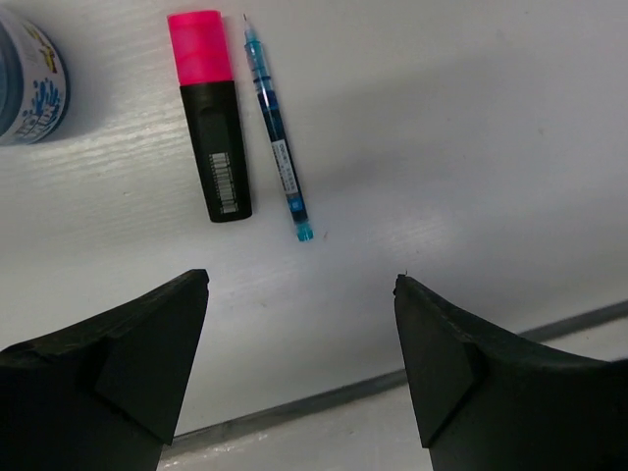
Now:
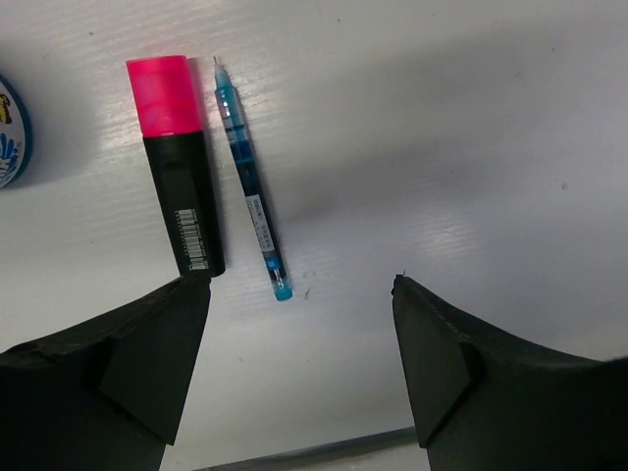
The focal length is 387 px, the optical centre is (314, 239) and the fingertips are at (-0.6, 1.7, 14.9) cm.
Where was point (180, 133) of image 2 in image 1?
[214, 82]
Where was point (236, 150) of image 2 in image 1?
[264, 99]
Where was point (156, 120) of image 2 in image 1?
[193, 69]
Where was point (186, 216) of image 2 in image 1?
[219, 159]
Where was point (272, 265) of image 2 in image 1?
[295, 206]
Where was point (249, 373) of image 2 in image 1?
[271, 316]
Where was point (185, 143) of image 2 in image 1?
[220, 91]
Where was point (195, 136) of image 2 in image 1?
[228, 86]
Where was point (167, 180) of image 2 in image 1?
[202, 124]
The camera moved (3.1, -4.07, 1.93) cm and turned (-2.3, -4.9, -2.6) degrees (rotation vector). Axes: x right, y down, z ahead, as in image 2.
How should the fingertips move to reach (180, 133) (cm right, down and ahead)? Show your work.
In image 1: (214, 82)
Lens distortion: small
Without the rotation = (214, 82) rotated by (2.3, 4.9, 2.6) degrees = (255, 63)
Shift in x = 255 - 180 = 75 px
Pixels from centre = 255 - 314 = -59 px
Depth = (focal length * move right - pixels from centre * move ahead) / shift = (387 * 3.1 - (-59) * 1.93) / 75 = (1199.7 - (-113.87)) / 75 = 1313.57 / 75 = 17.5 cm
Right of the camera = (x - centre x) * depth / focal length = (180 - 314) * 17.5 / 387 = -6.1 cm
Down from the camera = (y - centre y) * depth / focal length = (133 - 239) * 17.5 / 387 = -4.8 cm
From the fingertips = (right, down, depth) - fingertips = (-6.1, -4.8, 17.5) - (-0.6, 1.7, 14.9) = (-5.5, -6.5, 2.6) cm
If I closed now, would that point be between the fingertips? no
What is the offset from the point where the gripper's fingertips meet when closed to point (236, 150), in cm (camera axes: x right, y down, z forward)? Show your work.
In image 1: (264, 99)
Lens distortion: small
Without the rotation = (264, 99) rotated by (2.3, 4.9, 2.6) degrees = (304, 81)
Shift in y = 81 - 150 = -69 px
Pixels from centre = 81 - 239 = -158 px
Depth = (focal length * move down - pixels from centre * move ahead) / shift = (387 * (-4.07) - (-158) * 1.93) / (-69) = (-1575.09 - (-304.94)) / (-69) = -1270.15 / (-69) = 18.4 cm
Right of the camera = (x - centre x) * depth / focal length = (236 - 314) * 18.4 / 387 = -3.7 cm
Down from the camera = (y - centre y) * depth / focal length = (150 - 239) * 18.4 / 387 = -4.2 cm
From the fingertips = (right, down, depth) - fingertips = (-3.7, -4.2, 18.4) - (-0.6, 1.7, 14.9) = (-3.1, -5.9, 3.5) cm
If I closed now, would that point be between the fingertips? no
